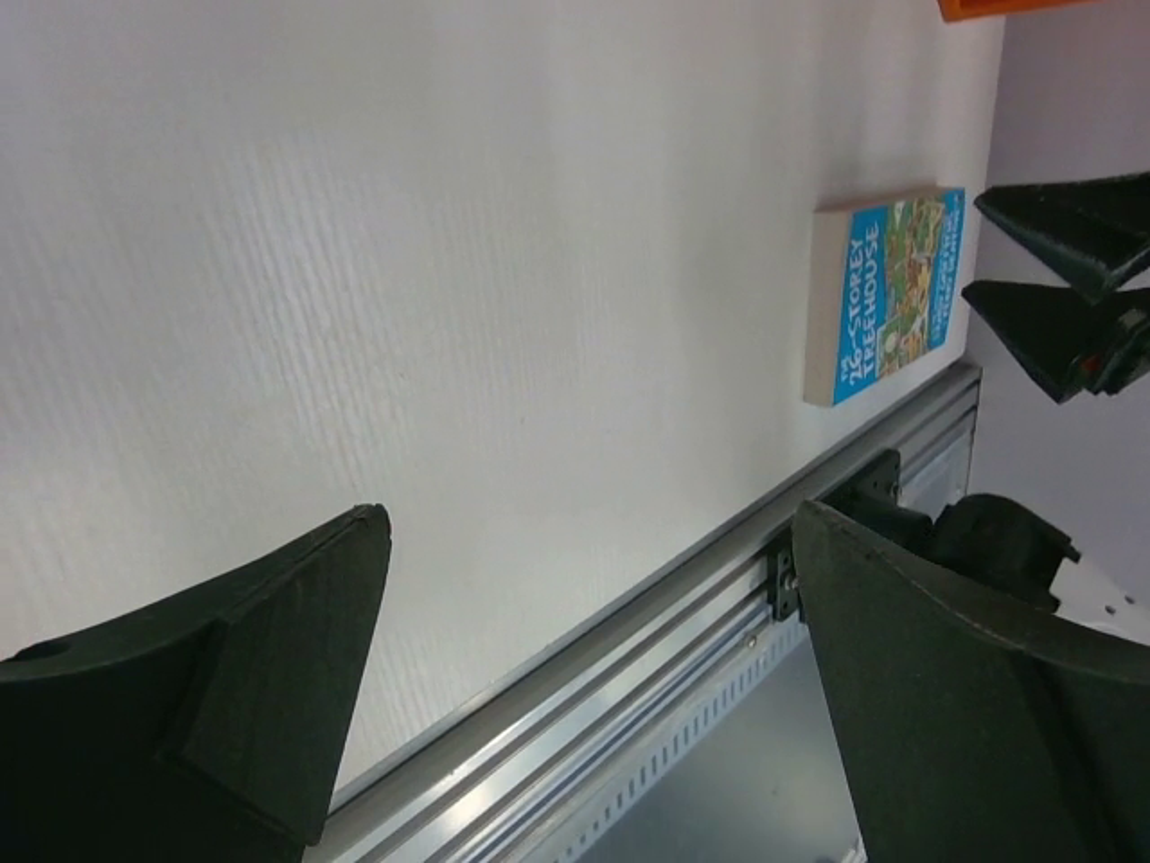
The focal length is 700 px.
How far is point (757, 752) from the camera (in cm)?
57.5
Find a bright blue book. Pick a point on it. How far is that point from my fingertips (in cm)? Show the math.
Where the fingertips would meet: at (588, 523), depth ≈ 14.9 cm
Bright blue book: at (884, 256), depth ≈ 48.0 cm
Ahead = object depth − fingertip depth = 48.0 − 14.9 = 33.1 cm
Right of the fingertips ≈ 20.6 cm
Down from the fingertips ≈ -14.0 cm
Distance = √(ahead² + right² + down²) = √(33.1² + 20.6² + (-14.0)²) = 41.4 cm
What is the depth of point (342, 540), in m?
0.123
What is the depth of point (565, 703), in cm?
38.5
